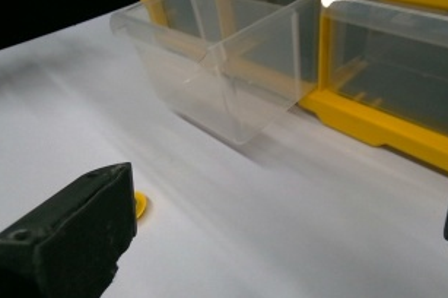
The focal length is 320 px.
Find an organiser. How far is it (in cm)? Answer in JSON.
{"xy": [244, 75], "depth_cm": 19.9}
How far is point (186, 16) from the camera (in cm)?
27.8
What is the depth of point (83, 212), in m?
0.066
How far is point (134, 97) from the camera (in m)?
0.343
